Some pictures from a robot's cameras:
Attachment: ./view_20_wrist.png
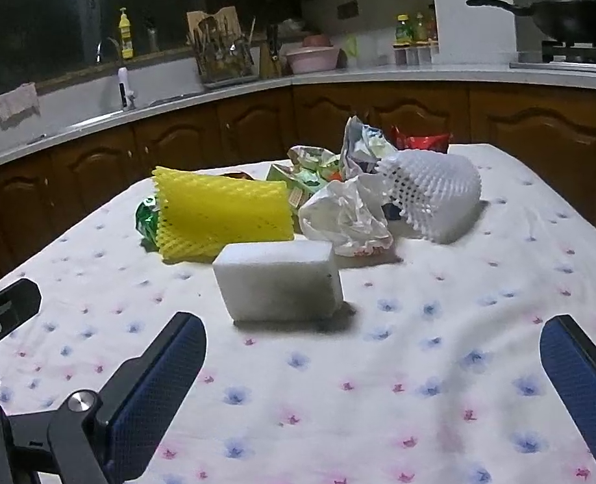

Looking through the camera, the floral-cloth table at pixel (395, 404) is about 192 millimetres away.
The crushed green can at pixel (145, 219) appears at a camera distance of 431 millimetres.
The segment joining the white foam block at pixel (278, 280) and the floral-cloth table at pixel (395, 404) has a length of 109 millimetres.
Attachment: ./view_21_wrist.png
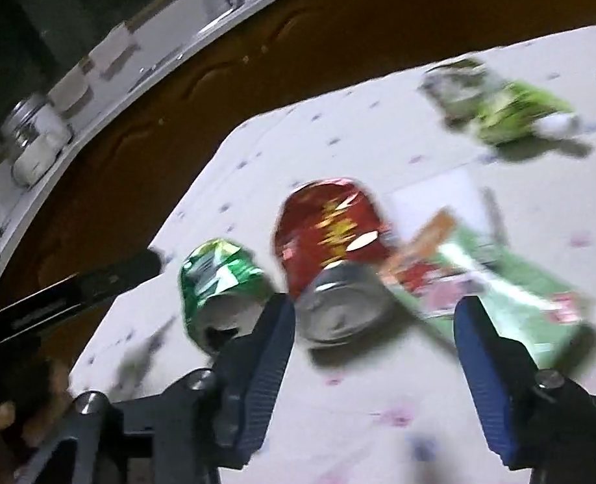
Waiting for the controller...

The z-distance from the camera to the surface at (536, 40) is 317 millimetres.
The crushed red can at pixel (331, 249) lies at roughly 218 millimetres from the camera.
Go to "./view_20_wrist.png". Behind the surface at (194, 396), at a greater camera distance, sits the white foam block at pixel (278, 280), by 38 millimetres.
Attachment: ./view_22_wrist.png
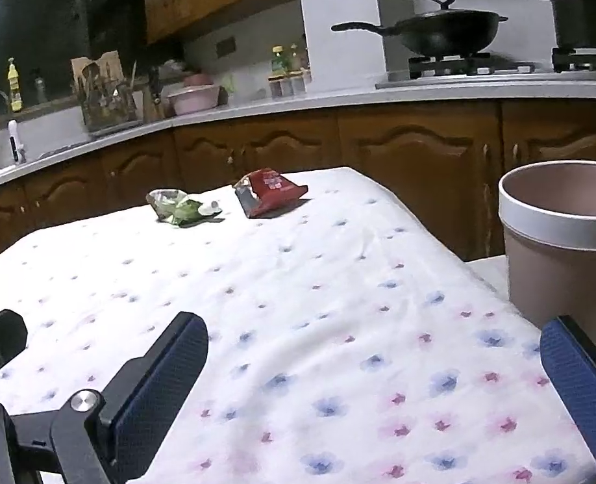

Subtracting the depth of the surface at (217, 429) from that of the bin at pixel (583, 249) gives 88 millimetres.
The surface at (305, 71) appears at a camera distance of 1471 millimetres.
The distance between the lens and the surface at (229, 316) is 306 millimetres.
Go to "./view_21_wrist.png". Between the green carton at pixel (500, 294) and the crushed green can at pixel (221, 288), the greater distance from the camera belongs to the crushed green can.
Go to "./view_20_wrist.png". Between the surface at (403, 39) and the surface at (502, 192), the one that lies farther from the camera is the surface at (403, 39).
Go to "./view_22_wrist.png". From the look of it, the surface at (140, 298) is 363 millimetres from the camera.
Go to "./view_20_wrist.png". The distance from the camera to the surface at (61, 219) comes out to 1316 millimetres.
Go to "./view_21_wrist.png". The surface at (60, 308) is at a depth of 191 millimetres.
